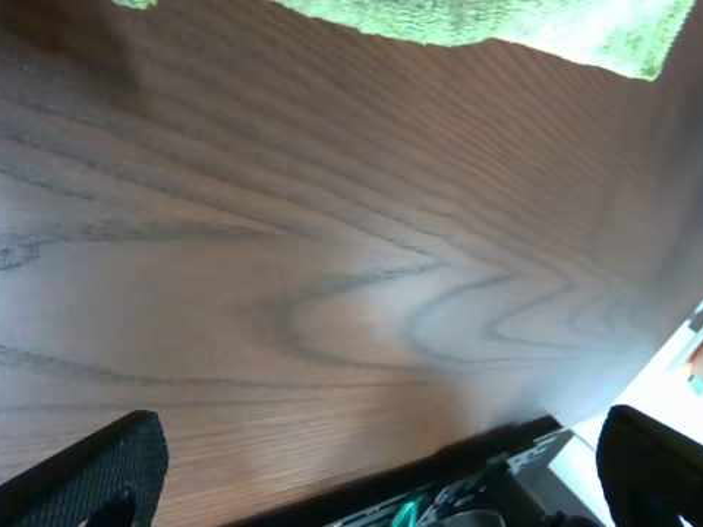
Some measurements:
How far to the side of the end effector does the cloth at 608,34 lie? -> 11.1 cm right.
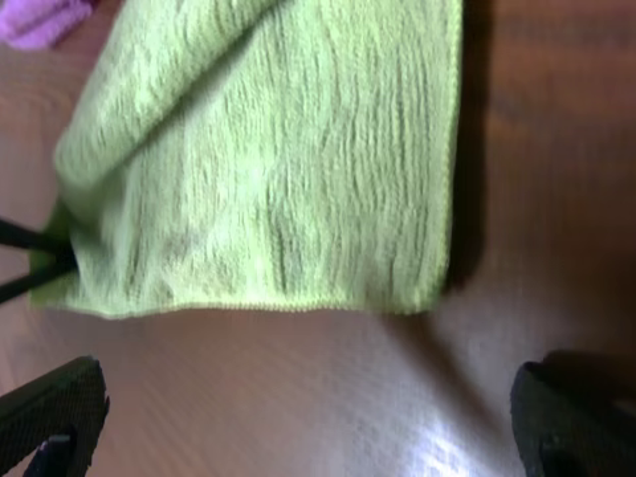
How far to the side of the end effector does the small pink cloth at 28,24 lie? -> 23.1 cm left.
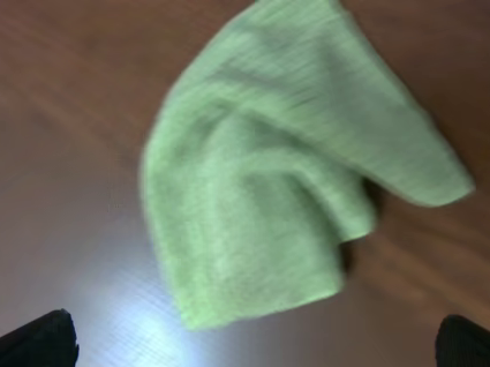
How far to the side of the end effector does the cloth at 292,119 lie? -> 2.4 cm right.
